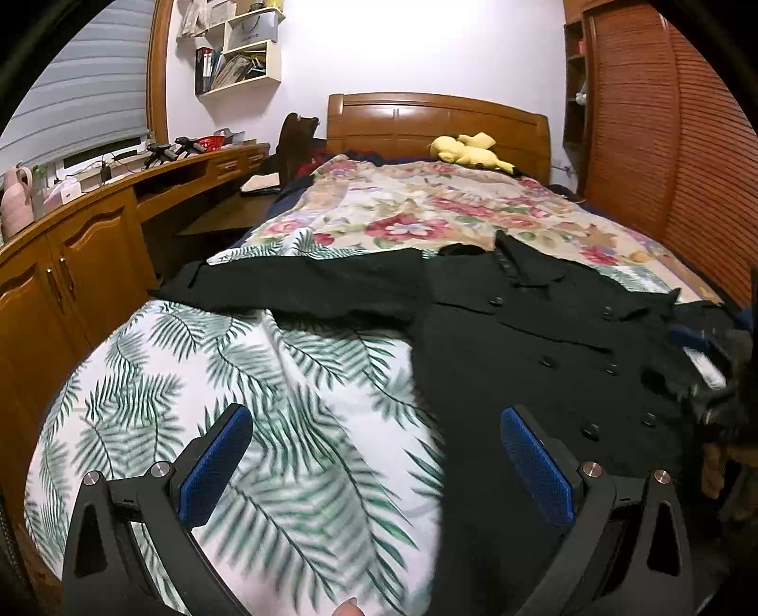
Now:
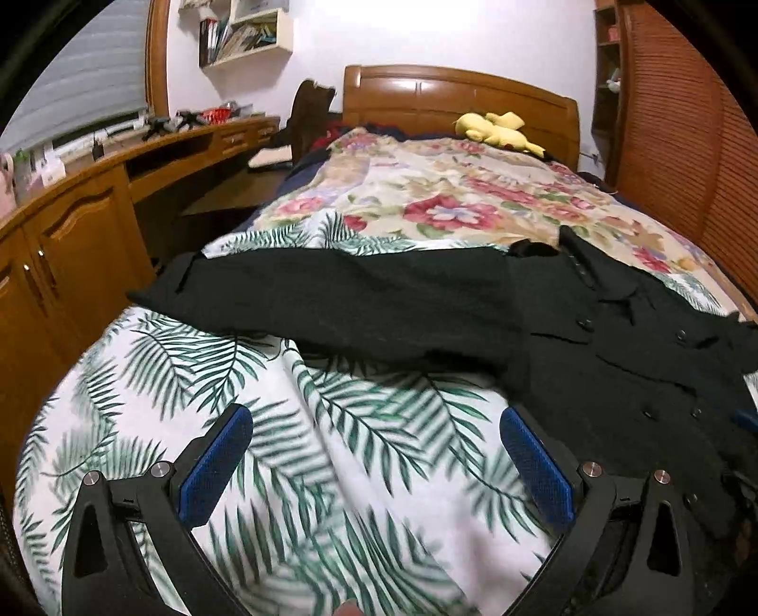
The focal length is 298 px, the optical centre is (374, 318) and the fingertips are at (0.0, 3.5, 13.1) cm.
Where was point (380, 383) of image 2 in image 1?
[324, 336]
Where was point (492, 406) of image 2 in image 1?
[398, 349]
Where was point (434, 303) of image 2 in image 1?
[363, 284]
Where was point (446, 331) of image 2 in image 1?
[373, 304]
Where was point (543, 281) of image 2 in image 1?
[460, 271]
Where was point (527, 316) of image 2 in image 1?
[438, 294]
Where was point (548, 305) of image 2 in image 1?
[460, 287]
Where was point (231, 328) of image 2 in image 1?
[230, 307]
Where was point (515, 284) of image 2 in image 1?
[429, 272]
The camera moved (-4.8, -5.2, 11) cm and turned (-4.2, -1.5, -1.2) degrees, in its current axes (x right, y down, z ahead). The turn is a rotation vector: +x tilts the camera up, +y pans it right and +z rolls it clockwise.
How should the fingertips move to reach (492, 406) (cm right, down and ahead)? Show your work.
Same point in image 1: (398, 349)
Lens distortion: too large to triangulate
Estimated depth ≈ 18.5 cm
Right of the camera ≈ 8.0 cm
Down from the camera ≈ 6.0 cm
From the fingertips = (right, down, depth) - fingertips = (8.0, 6.0, 18.5) - (0.0, 3.5, 13.1) = (8.0, 2.5, 5.4) cm
Between the fingers? no
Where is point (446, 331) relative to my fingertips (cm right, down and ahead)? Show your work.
Same point in image 1: (373, 304)
Lens distortion: small
With the camera's turn undone = (373, 304) rotated by (4.2, 1.5, 1.2) degrees = (381, 282)
Shift in x = 381 - 446 = -65 px
Pixels from centre = 381 - 374 = 7 px
Depth = (focal length * move right - pixels from centre * move ahead) / shift = (298 * (-4.8) - 7 * 11) / (-65) = (-1430.4 - 77) / (-65) = -1507.4 / (-65) = 23.2 cm
Right of the camera = (x - centre x) * depth / focal length = (446 - 374) * 23.2 / 298 = 5.6 cm
Down from the camera = (y - centre y) * depth / focal length = (331 - 318) * 23.2 / 298 = 1.0 cm
From the fingertips = (right, down, depth) - fingertips = (5.6, 1.0, 23.2) - (0.0, 3.5, 13.1) = (5.6, -2.5, 10.1) cm
Between the fingers? no
